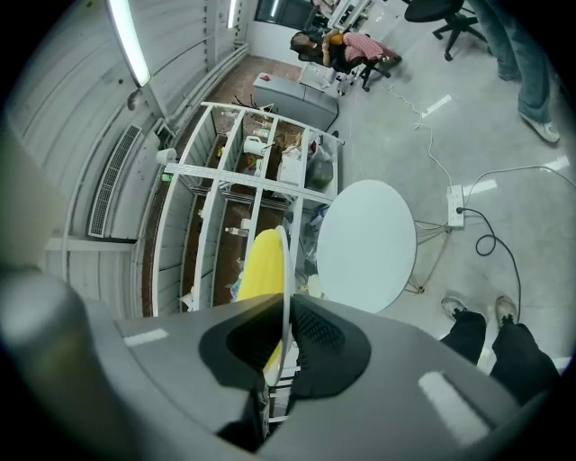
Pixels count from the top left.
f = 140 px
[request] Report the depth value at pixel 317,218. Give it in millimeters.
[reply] I'd estimate 1605 millimeters.
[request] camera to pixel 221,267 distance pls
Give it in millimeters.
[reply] Maybe 1601 millimeters.
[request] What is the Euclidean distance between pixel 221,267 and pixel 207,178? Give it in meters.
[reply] They're about 1.239 meters apart.
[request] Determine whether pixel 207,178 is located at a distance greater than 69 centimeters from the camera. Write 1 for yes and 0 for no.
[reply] 1
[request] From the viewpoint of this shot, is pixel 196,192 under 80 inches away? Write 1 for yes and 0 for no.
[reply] 1
